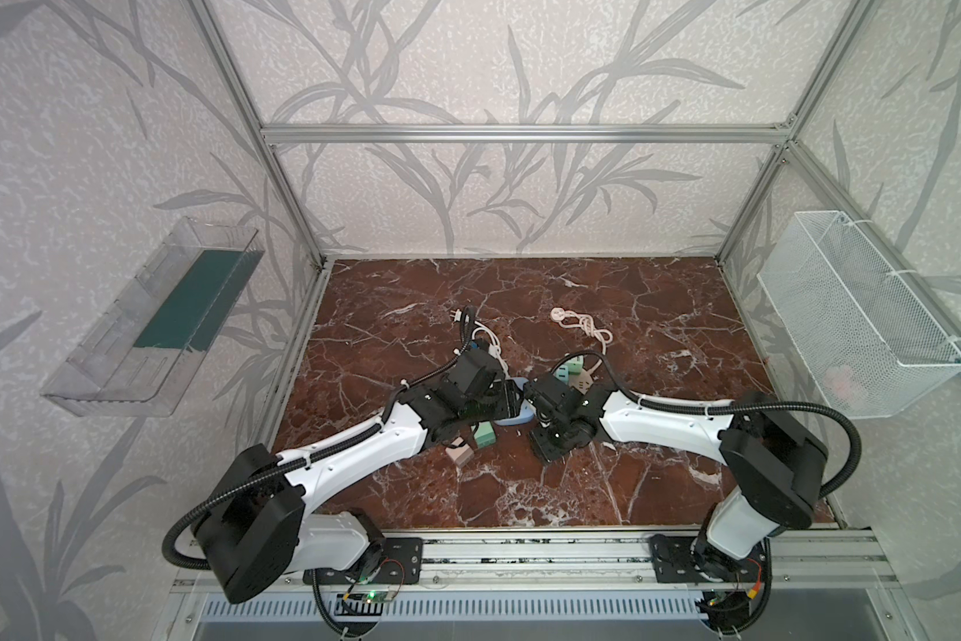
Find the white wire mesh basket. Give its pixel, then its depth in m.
(853, 349), 0.801 m
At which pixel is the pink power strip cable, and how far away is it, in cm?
(567, 319), 109.4 cm
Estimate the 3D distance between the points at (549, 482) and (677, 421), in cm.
40.4
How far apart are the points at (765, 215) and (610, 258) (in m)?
0.41
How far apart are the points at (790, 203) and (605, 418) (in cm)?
77.9
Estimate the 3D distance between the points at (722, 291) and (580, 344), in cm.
44.7
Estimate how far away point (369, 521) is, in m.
0.68
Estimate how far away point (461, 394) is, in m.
0.63
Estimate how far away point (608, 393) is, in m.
0.64
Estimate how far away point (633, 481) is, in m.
0.85
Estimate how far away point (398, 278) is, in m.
1.20
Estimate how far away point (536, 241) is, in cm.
125.0
